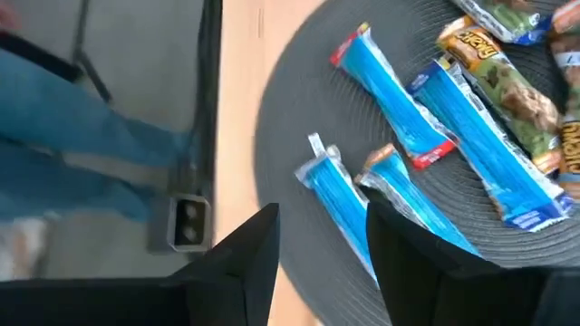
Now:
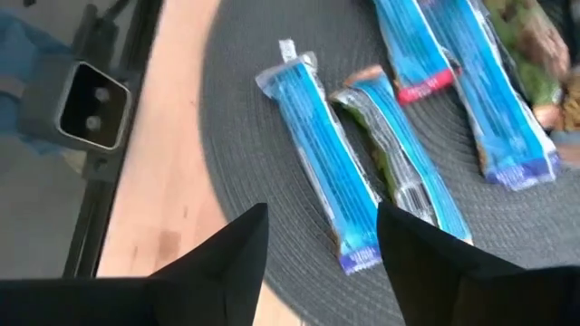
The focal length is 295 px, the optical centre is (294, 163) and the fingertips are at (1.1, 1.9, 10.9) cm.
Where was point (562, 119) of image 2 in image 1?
[564, 162]
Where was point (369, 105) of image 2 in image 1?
[386, 187]
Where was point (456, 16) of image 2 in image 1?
[444, 92]
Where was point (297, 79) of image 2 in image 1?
[326, 172]
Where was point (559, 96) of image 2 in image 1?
[556, 142]
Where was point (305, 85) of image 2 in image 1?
[334, 176]
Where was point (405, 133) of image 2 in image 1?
[419, 203]
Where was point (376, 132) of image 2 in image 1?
[396, 205]
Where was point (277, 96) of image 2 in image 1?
[314, 187]
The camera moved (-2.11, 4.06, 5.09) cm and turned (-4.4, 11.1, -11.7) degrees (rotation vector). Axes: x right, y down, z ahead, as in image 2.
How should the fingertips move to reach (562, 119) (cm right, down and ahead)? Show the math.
Match in image 1: (564, 162)
Lens distortion: small
With the camera's turn undone = (564, 162) rotated by (4.4, -11.1, 11.7) degrees = (471, 183)
Shift in x = 471 − 562 = -91 px
Pixels from centre = 471 − 294 = 177 px
Depth = (focal length × move right − pixels from centre × move ahead) ÷ shift = (295 × (-2.11) − 177 × 5.09) ÷ (-91) = (-622.45 − 900.93) ÷ (-91) = -1523.38 ÷ (-91) = 16.7 cm
Right of the camera ≈ 15.4 cm
Down from the camera ≈ -2.6 cm
Offset = (right, down, depth) − fingertips = (15.4, -2.6, 16.7) − (1.1, 1.9, 10.9) = (14.3, -4.5, 5.8) cm
Between the fingers? no
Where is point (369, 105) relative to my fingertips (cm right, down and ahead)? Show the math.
Match in image 1: (386, 187)
Lens distortion: small
With the camera's turn undone = (386, 187) rotated by (4.4, -11.1, 11.7) degrees = (322, 176)
Shift in y = 176 − 105 = 71 px
Pixels from centre = 176 − 163 = 13 px
Depth = (focal length × move down − pixels from centre × move ahead) ÷ shift = (295 × 4.06 − 13 × 5.09) ÷ 71 = (1197.7 − 66.17) ÷ 71 = 1131.53 ÷ 71 = 15.9 cm
Right of the camera = (x − centre x) × depth ÷ focal length = (369 − 294) × 15.9 ÷ 295 = 4.0 cm
Down from the camera = (y − centre y) × depth ÷ focal length = (105 − 163) × 15.9 ÷ 295 = -3.1 cm
Offset = (right, down, depth) − fingertips = (4.0, -3.1, 15.9) − (1.1, 1.9, 10.9) = (2.9, -5.0, 5.0) cm
Between the fingers? no
